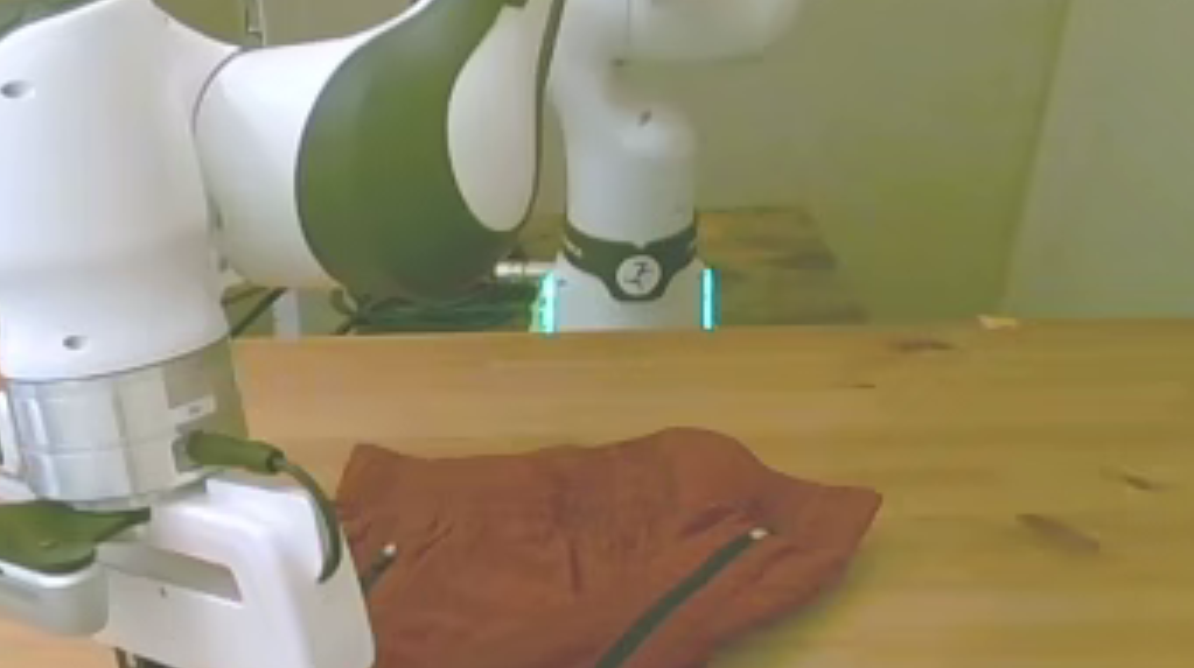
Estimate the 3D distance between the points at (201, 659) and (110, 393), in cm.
10.7
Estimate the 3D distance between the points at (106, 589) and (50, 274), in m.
0.141
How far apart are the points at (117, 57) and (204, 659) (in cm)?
21.8
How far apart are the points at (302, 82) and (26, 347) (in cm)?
13.8
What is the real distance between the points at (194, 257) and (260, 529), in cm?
10.4
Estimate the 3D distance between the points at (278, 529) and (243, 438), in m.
0.065
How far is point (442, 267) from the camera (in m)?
0.500
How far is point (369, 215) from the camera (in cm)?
48.2
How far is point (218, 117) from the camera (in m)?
0.521
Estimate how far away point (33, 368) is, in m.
0.489
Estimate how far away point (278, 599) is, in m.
0.473
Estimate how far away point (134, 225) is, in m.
0.475
